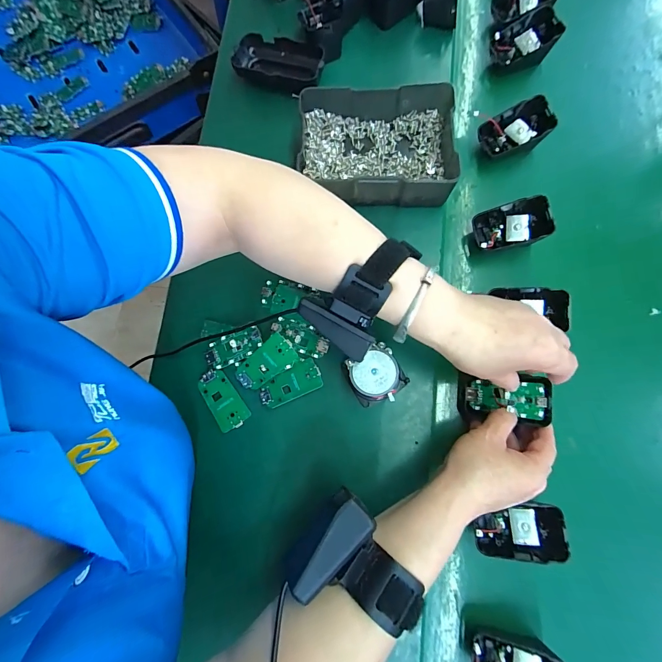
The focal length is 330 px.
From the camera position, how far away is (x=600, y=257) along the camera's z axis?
35.6 cm

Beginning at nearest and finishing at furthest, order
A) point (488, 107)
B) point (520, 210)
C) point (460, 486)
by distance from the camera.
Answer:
point (460, 486) → point (520, 210) → point (488, 107)

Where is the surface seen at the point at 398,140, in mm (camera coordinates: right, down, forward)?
(77, -216, 378)

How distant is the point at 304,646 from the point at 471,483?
0.150 meters

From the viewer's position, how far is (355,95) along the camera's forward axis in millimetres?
357

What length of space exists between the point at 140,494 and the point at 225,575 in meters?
0.113

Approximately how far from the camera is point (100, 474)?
0.226 metres

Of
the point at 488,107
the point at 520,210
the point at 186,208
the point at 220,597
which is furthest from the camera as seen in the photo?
the point at 488,107

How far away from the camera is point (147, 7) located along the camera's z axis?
65.4 centimetres

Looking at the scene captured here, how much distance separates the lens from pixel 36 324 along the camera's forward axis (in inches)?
7.08

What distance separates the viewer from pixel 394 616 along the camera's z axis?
0.691 ft

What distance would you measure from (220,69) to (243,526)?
0.542 metres

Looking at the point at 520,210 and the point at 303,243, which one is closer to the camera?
the point at 303,243

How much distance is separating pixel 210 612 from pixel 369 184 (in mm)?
409

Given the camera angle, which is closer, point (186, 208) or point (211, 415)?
point (186, 208)

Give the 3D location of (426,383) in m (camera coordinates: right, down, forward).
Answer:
(0.096, 0.052, 0.334)

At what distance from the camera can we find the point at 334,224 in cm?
23.2

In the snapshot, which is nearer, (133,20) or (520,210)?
(520,210)

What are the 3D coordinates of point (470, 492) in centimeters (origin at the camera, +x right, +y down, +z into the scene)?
(10.0, 11.6, 23.9)

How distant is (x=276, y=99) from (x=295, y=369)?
34.3 cm

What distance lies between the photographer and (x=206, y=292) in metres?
0.361

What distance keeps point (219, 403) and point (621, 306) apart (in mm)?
428

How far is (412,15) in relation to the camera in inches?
16.57
